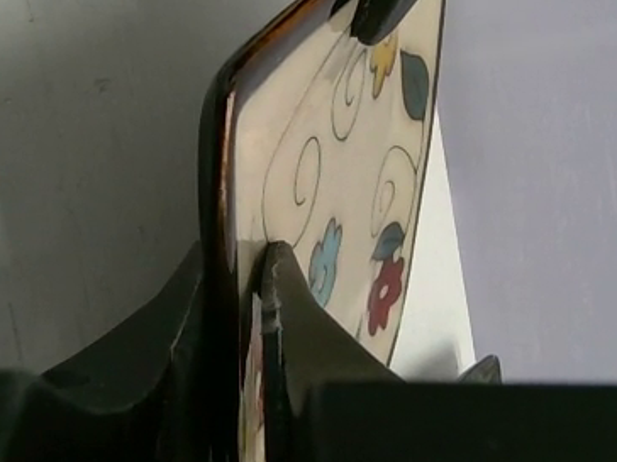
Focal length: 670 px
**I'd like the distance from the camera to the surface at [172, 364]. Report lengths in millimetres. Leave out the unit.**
81

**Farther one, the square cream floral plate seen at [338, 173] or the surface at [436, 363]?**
surface at [436, 363]

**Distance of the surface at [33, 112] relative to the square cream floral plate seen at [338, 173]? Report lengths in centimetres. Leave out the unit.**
8.5

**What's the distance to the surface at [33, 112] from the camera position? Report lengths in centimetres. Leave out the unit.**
14.9

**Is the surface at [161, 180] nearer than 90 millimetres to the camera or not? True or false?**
False

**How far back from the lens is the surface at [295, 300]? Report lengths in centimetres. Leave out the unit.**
10.7

